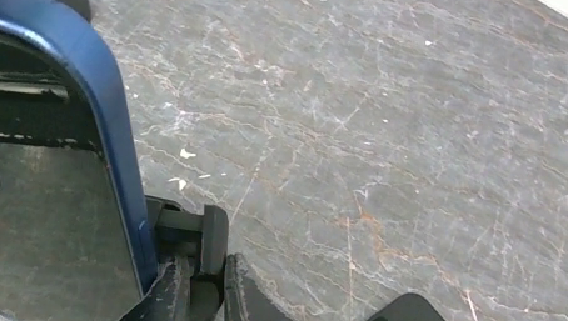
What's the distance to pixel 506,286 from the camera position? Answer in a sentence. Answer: The depth is 14.6 inches.
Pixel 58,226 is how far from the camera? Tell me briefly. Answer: 4.4 inches or so.
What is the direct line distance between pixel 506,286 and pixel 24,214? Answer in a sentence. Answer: I get 13.2 inches.
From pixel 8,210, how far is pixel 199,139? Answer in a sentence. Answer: I'd say 11.1 inches.
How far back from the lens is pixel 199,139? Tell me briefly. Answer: 15.5 inches, roughly.
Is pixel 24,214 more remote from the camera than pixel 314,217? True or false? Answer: False
